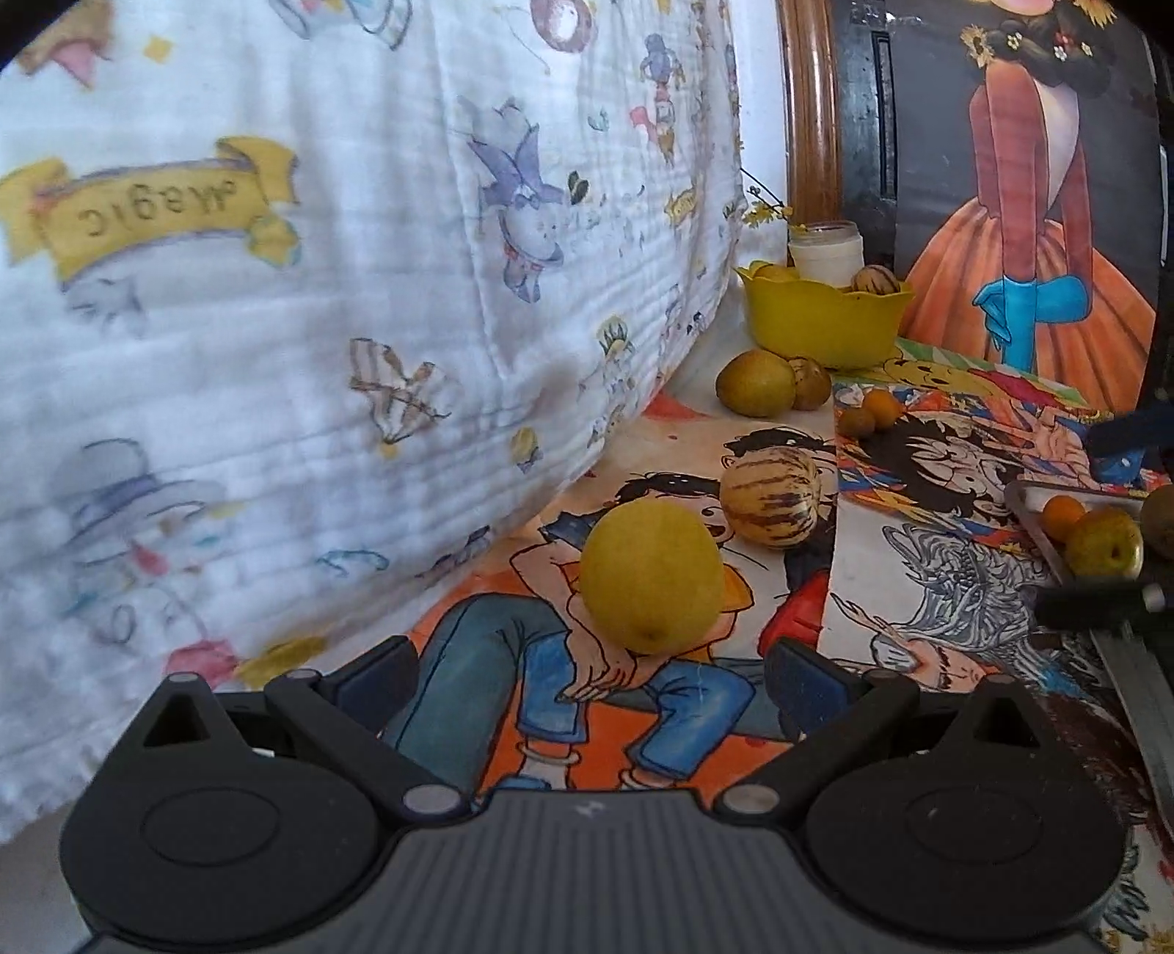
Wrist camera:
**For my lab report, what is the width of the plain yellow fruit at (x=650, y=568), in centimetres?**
5.0cm, roughly.

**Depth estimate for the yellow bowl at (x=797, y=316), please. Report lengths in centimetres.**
Around 48.7cm.

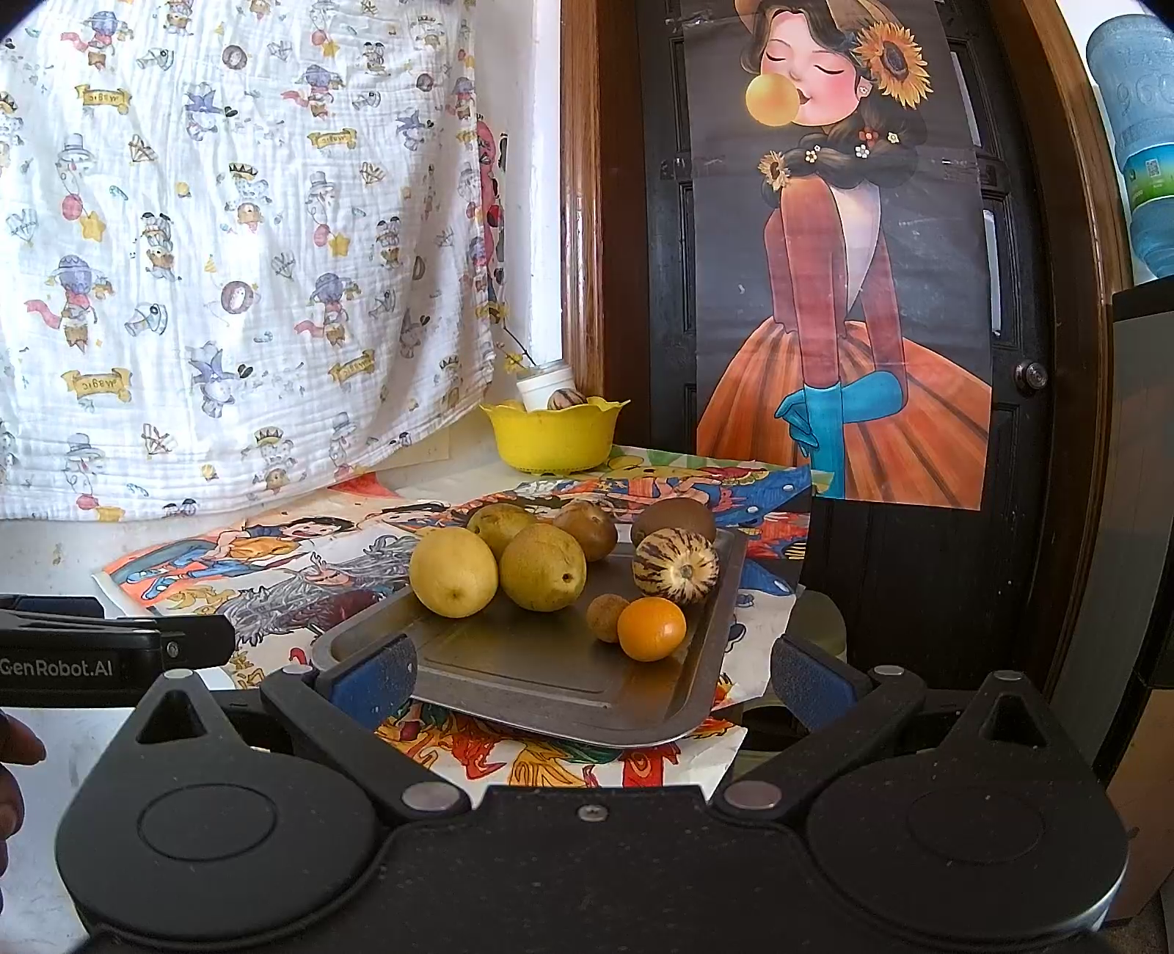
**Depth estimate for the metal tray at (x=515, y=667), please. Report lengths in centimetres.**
Around 26.3cm.

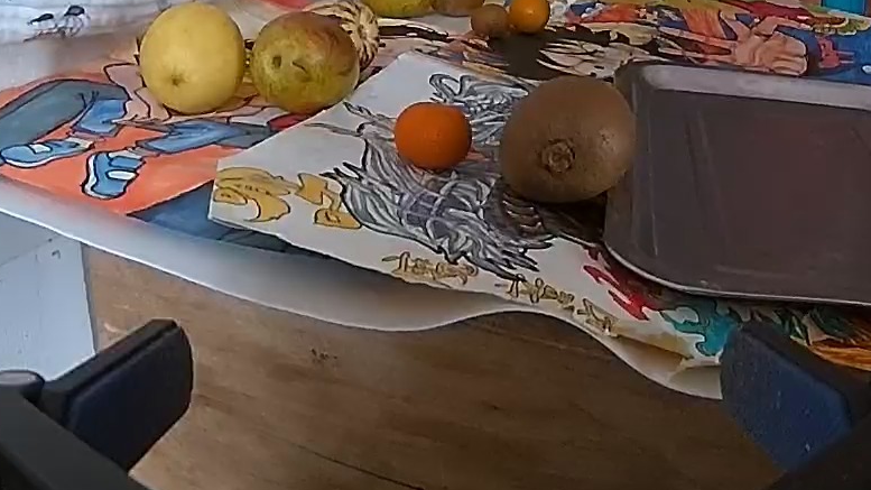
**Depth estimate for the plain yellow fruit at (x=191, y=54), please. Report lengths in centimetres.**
Around 37.4cm.

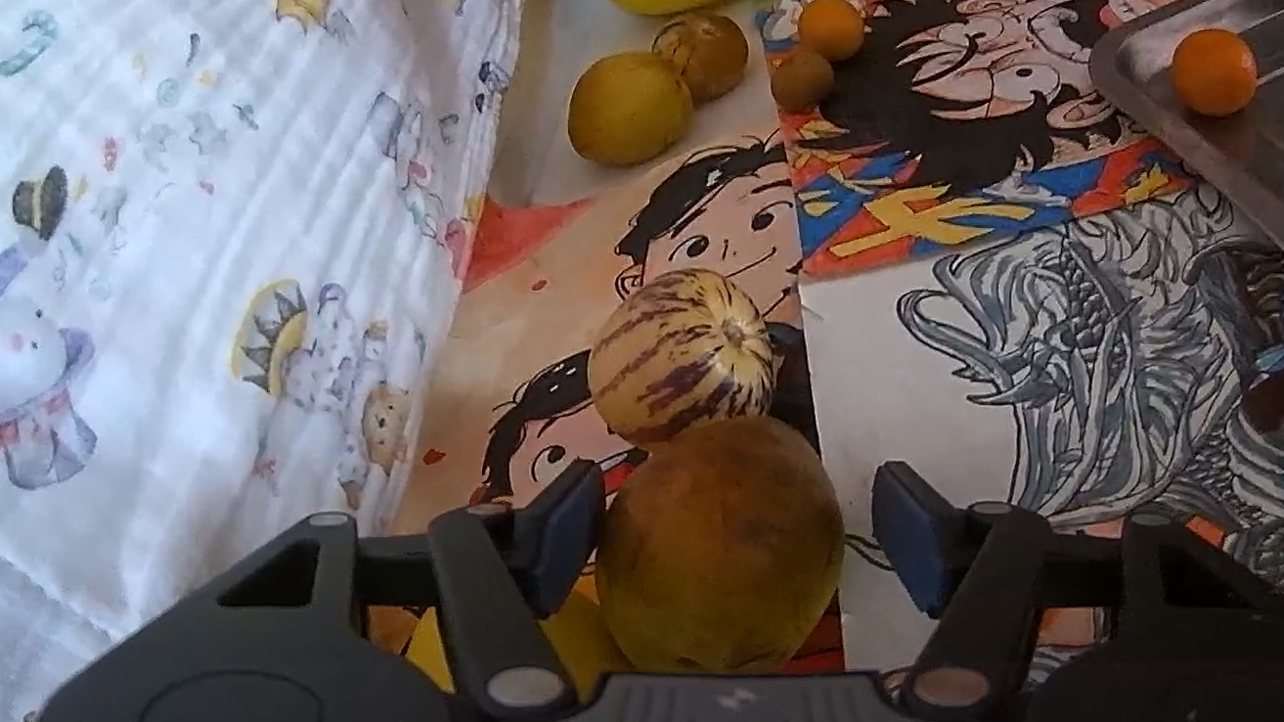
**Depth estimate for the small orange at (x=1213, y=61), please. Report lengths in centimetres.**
Around 19.3cm.

